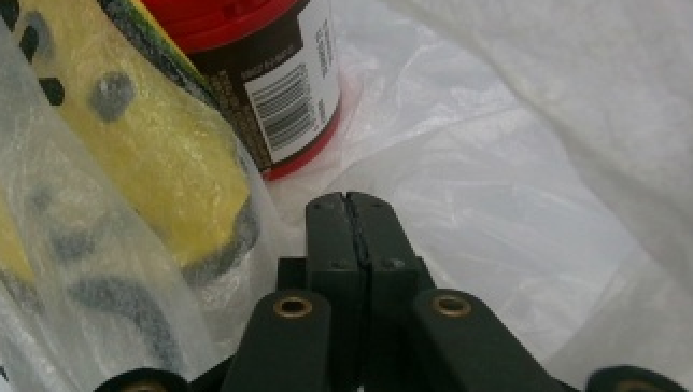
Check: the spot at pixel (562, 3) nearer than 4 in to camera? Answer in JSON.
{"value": false}
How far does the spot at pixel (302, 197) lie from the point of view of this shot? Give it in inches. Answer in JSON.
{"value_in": 5.9}
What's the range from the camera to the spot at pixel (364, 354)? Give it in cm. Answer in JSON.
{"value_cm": 8.2}
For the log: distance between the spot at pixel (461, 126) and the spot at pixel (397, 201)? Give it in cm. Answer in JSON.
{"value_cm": 3.7}
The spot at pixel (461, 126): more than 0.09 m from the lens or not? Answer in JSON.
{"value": true}
